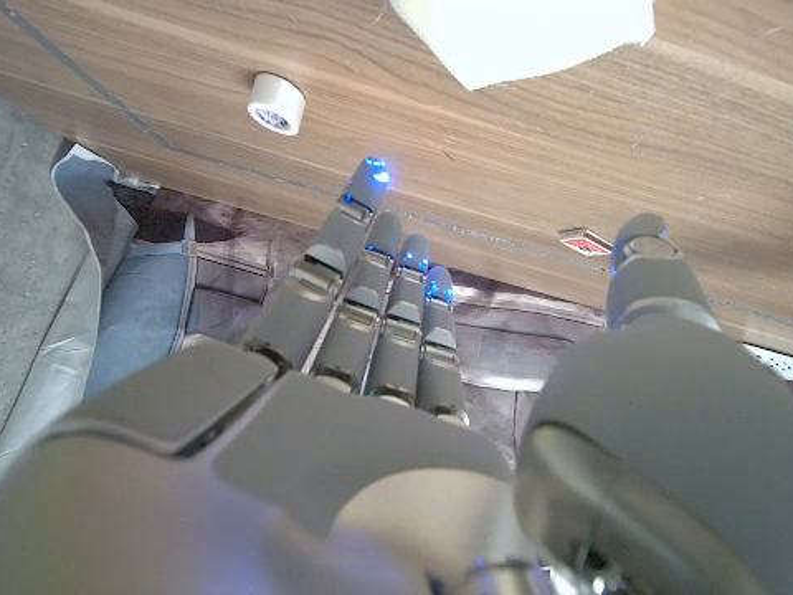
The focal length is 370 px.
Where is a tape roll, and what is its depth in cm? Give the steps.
Pixel: (276, 99)
Edge pixels: (270, 129), (283, 79)
Apparent size = sqrt((283 - 270)^2 + (129 - 79)^2) = 52 px
Real size ≈ 4.1 cm
Depth = focal length * real size / apparent size = 370 * 4.1 / 52 = 29.2 cm
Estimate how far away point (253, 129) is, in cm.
39.1
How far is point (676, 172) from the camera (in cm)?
28.4
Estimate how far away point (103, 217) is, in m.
0.675
